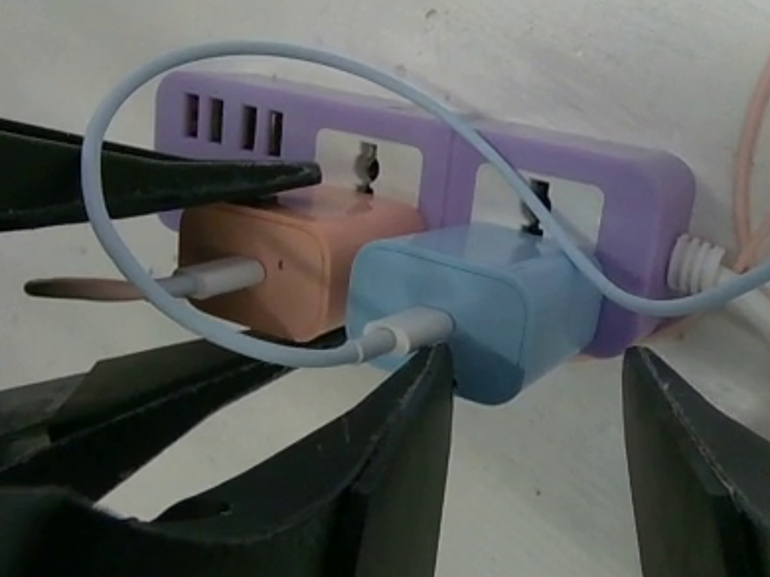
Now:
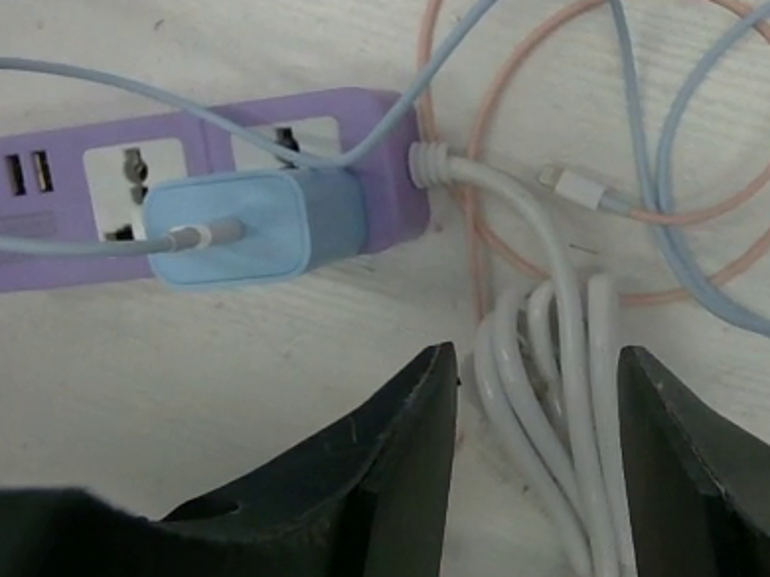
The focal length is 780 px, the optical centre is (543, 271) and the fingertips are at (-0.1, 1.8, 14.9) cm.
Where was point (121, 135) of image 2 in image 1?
[362, 125]
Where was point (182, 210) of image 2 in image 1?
[390, 280]
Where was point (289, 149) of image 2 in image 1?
[540, 202]
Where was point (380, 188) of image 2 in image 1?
[628, 289]
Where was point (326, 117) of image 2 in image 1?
[593, 187]
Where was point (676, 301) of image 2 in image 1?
out of view
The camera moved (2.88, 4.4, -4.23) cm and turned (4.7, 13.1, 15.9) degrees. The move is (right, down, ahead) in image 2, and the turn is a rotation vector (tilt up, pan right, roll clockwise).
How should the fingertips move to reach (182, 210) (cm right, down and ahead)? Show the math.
In image 1: (390, 280)
Lens distortion: small
Without the rotation = (390, 280) rotated by (-4.7, -13.1, -15.9) degrees = (212, 418)
Disparity in y = 418 - 210 = 208 px
Pixels from centre = 418 - 271 = 147 px
Depth = (focal length × move down - pixels from centre × move ahead) / disparity = (780 × 4.4 - 147 × (-4.23)) / 208 = (3432 - (-621.81)) / 208 = 4053.81 / 208 = 19.5 cm
Right of the camera = (x - centre x) × depth / focal length = (182 - 543) × 19.5 / 780 = -9.0 cm
Down from the camera = (y - centre y) × depth / focal length = (210 - 271) × 19.5 / 780 = -1.5 cm
From the fingertips = (right, down, depth) - fingertips = (-9.0, -1.5, 19.5) - (-0.1, 1.8, 14.9) = (-8.9, -3.3, 4.6) cm
Would closing now pinch that exact spot? no
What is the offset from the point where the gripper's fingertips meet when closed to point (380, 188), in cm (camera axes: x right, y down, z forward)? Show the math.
In image 1: (628, 289)
Lens distortion: small
Without the rotation = (628, 289) rotated by (-4.7, -13.1, -15.9) degrees = (462, 353)
Disparity in y = 353 - 188 = 165 px
Pixels from centre = 353 - 271 = 82 px
Depth = (focal length × move down - pixels from centre × move ahead) / disparity = (780 × 4.4 - 82 × (-4.23)) / 165 = (3432 - (-346.86)) / 165 = 3778.86 / 165 = 22.9 cm
Right of the camera = (x - centre x) × depth / focal length = (380 - 543) × 22.9 / 780 = -4.8 cm
Down from the camera = (y - centre y) × depth / focal length = (188 - 271) × 22.9 / 780 = -2.4 cm
From the fingertips = (right, down, depth) - fingertips = (-4.8, -2.4, 22.9) - (-0.1, 1.8, 14.9) = (-4.7, -4.2, 8.0) cm
Would closing now pinch that exact spot? no
